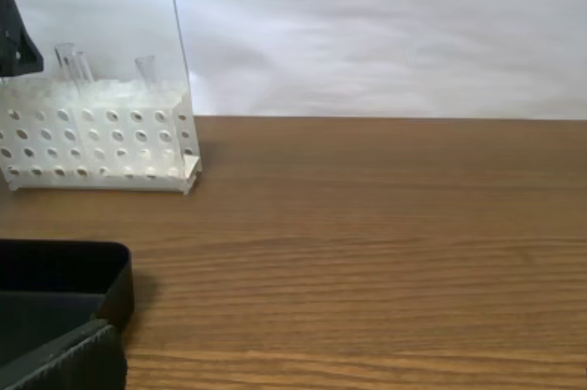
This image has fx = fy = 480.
- how much do we shift the wrist sideways to center the fingers on the white perforated rack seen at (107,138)
Use m. Digits only. Use signs: + is left.
= +0.251
- Would a 0.6 metres advance of the TCP along its approach vector fall short of the white perforated rack? Answer yes or no.
= no
